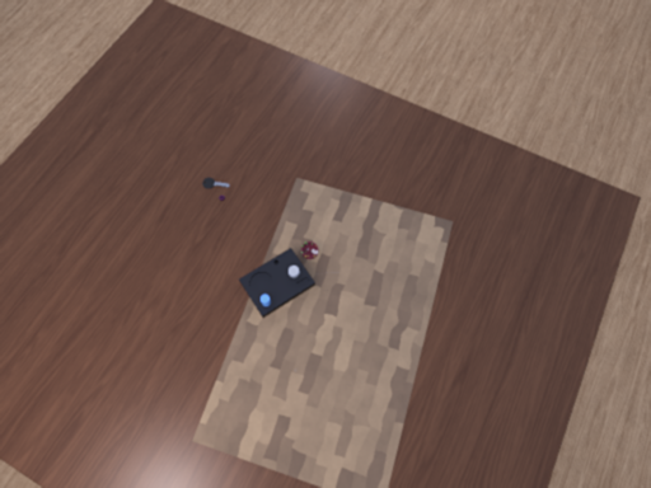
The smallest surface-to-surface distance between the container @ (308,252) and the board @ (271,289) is 1.2 cm.
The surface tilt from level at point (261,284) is 1 degree.
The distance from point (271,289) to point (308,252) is 10.3 cm.
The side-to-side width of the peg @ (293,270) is 2.0 cm.
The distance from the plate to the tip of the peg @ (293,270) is 1.1 cm.
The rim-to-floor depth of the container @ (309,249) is 1.2 cm.
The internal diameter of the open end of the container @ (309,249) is 3.0 cm.
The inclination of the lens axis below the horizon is 67 degrees.
